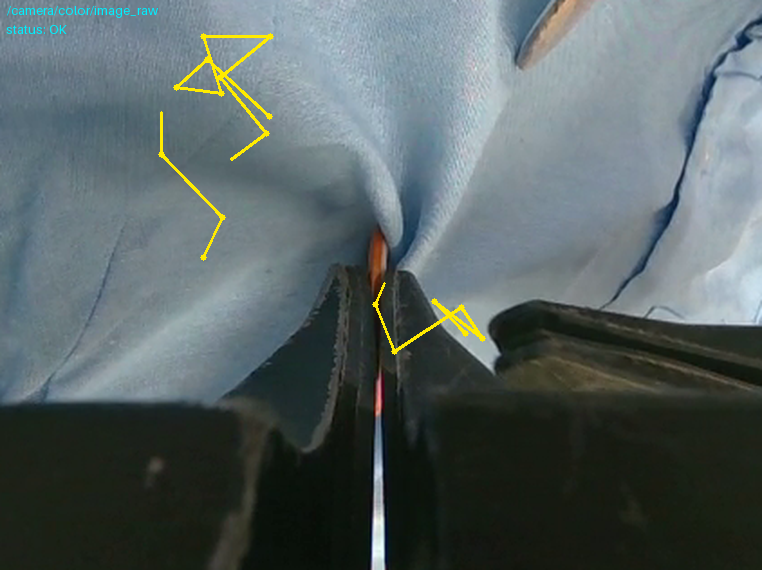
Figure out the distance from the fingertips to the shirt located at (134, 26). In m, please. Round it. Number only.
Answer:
0.07
